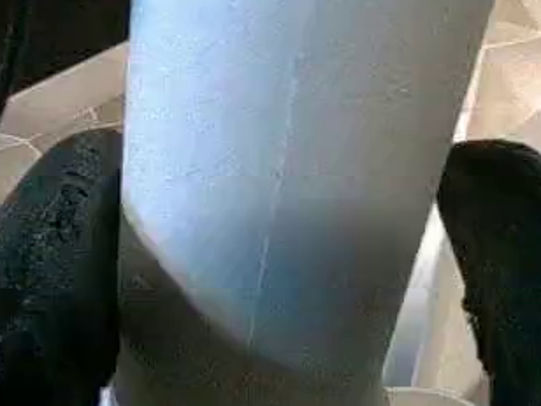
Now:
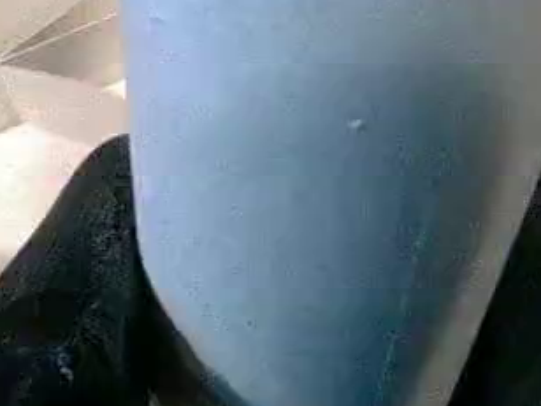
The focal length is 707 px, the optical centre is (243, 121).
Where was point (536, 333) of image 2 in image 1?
on the gripper
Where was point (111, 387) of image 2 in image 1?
on the gripper
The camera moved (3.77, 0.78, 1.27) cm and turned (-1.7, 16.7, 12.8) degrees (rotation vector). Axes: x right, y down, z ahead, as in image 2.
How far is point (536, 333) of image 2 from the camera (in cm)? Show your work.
Match in image 1: it moves with the camera, so can't triangulate
Estimated depth ≈ 7.0 cm
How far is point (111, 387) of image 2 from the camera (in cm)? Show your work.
Match in image 1: it moves with the camera, so can't triangulate
Estimated depth ≈ 7.0 cm
